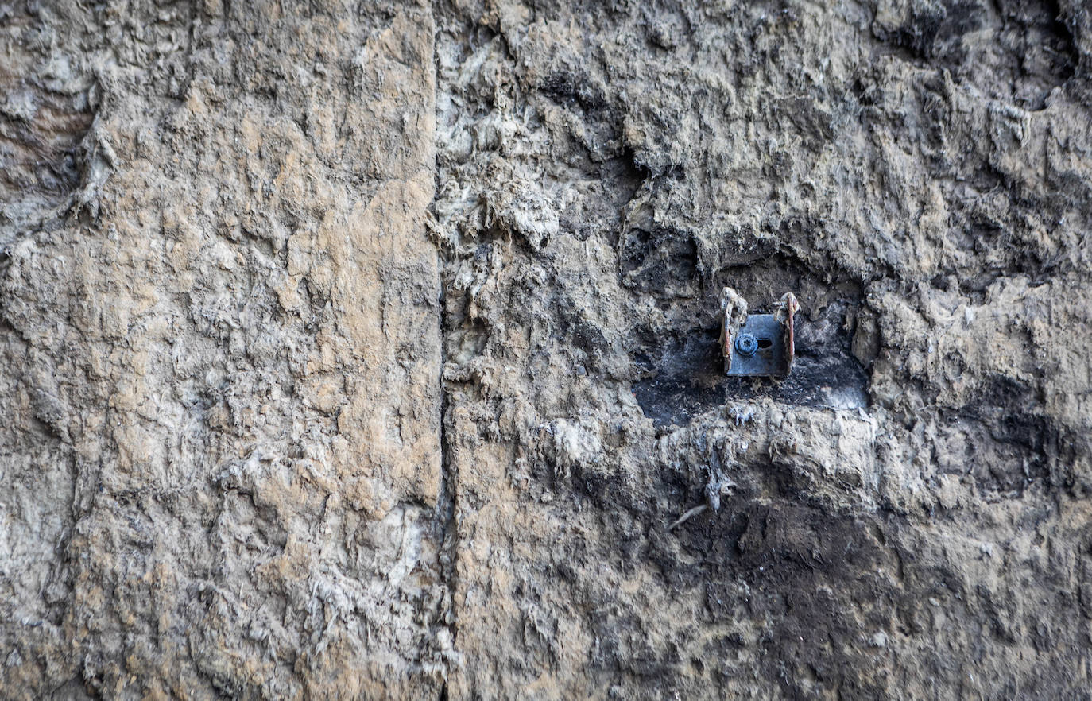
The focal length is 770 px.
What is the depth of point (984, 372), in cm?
64.6
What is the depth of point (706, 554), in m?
0.650
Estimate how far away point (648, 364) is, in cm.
69.8
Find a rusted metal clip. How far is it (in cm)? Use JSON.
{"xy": [757, 338], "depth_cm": 67.3}
